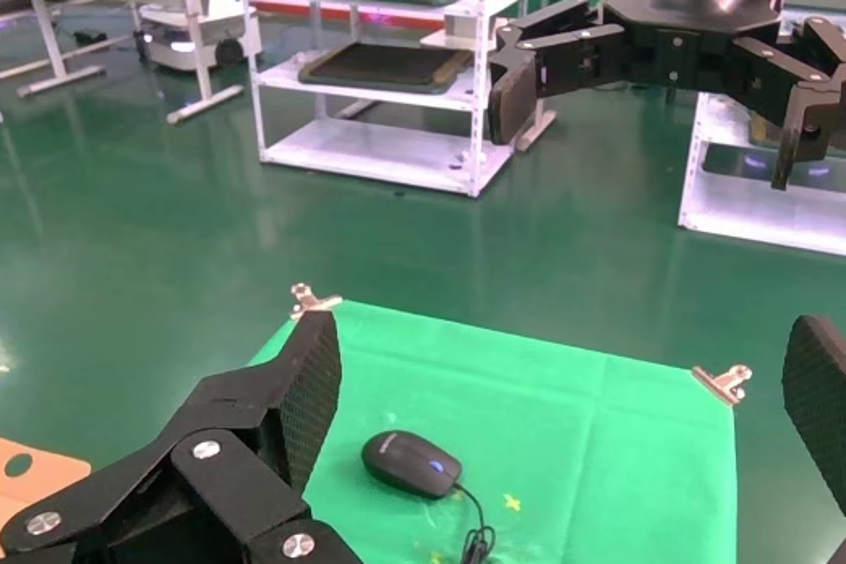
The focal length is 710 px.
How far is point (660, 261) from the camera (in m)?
2.284
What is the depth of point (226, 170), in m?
2.682
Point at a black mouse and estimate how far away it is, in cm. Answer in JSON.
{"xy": [404, 461], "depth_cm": 69.8}
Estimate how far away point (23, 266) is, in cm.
210.0
